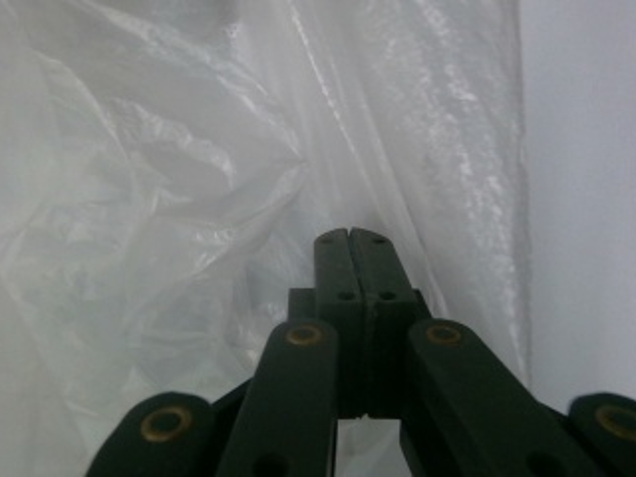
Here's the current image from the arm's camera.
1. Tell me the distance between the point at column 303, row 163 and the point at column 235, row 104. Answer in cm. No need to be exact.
Around 3 centimeters.
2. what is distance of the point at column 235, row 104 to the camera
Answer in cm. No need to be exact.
13 centimeters, roughly.
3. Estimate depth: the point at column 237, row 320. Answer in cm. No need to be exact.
About 13 centimeters.
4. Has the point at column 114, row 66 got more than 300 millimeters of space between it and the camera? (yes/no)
no
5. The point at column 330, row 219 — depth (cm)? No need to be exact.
The point at column 330, row 219 sits about 12 centimeters away.
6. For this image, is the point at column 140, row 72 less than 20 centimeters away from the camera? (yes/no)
yes
